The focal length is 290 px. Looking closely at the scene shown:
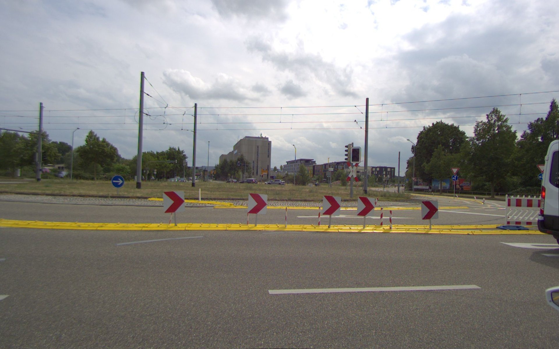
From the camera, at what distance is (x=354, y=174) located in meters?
18.5

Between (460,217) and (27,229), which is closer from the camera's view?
(27,229)

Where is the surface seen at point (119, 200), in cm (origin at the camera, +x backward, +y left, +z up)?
(-1364, 770, -108)

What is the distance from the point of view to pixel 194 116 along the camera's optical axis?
30798 millimetres

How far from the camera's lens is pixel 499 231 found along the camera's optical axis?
8.56m

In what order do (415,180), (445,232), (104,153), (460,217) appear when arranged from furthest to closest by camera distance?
(415,180) > (104,153) > (460,217) > (445,232)

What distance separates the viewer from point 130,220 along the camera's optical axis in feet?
27.9

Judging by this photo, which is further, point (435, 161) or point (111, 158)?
point (111, 158)

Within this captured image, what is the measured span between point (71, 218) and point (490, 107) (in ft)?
182

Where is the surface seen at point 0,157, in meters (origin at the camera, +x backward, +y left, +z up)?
(-55.83, 54.81, 3.54)

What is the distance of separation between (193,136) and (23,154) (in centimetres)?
4273

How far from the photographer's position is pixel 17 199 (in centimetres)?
1215

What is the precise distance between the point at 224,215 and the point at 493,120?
49.8 m

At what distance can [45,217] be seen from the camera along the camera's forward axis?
27.9 ft

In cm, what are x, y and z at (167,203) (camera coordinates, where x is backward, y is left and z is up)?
(-703, 279, -63)

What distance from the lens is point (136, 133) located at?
2203cm

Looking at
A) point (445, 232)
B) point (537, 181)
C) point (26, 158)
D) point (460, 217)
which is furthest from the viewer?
point (26, 158)

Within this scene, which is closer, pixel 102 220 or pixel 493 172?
pixel 102 220

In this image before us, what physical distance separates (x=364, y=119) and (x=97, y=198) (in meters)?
21.8

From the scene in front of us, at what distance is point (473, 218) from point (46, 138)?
68.6 metres

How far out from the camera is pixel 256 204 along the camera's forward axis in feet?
24.7

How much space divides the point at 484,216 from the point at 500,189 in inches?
2427

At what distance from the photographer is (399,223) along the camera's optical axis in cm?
968
